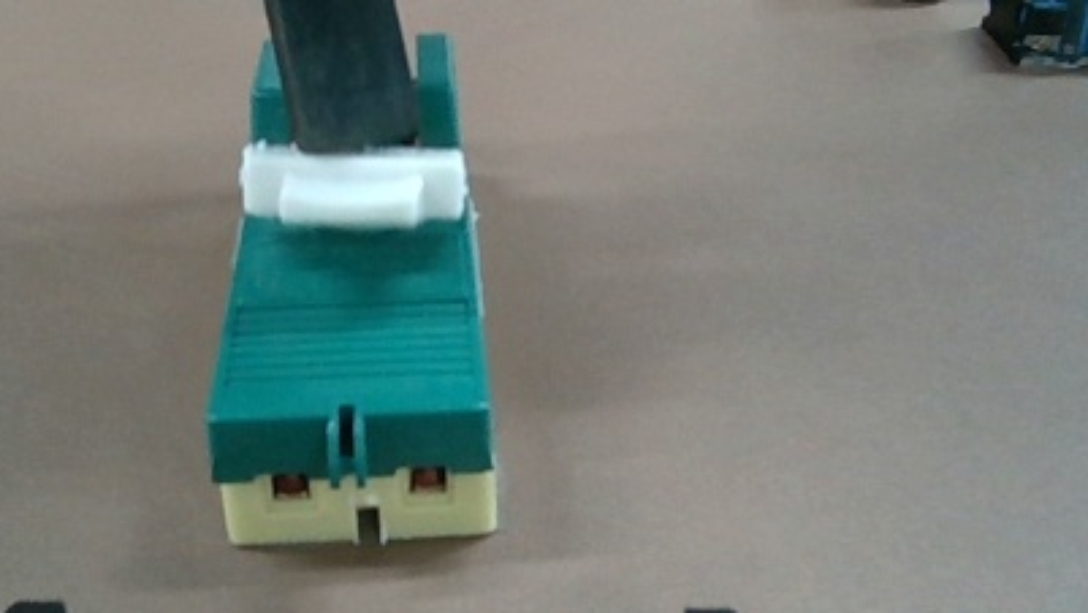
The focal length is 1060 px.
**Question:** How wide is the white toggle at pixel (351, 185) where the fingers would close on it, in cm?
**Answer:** 1.3 cm

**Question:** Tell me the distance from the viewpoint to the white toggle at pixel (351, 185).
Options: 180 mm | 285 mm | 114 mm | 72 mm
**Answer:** 180 mm

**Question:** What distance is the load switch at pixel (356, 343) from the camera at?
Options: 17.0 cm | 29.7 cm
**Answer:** 17.0 cm

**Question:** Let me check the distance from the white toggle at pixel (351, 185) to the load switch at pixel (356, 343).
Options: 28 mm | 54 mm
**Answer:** 28 mm

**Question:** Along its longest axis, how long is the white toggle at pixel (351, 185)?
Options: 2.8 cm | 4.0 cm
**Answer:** 4.0 cm

